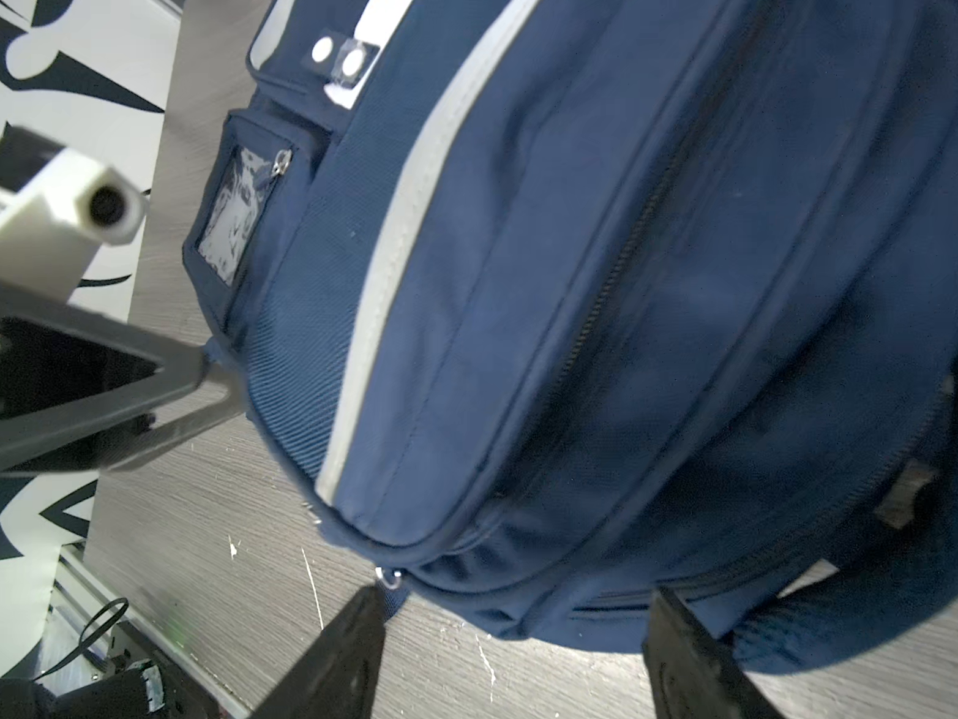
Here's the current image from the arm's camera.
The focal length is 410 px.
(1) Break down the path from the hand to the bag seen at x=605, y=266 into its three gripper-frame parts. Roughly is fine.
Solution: right 2 cm, up 6 cm, forward 4 cm
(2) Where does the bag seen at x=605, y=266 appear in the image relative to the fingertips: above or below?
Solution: above
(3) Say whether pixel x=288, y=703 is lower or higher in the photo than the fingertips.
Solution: lower
